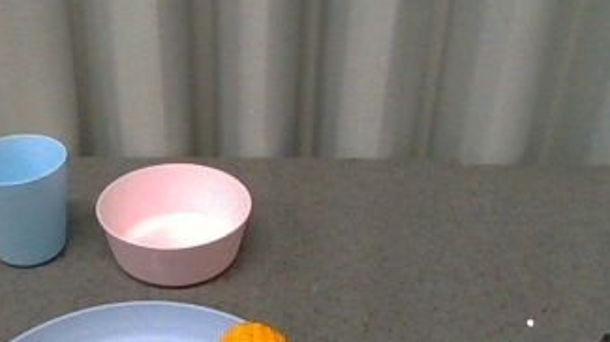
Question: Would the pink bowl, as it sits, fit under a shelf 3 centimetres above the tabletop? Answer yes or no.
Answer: no

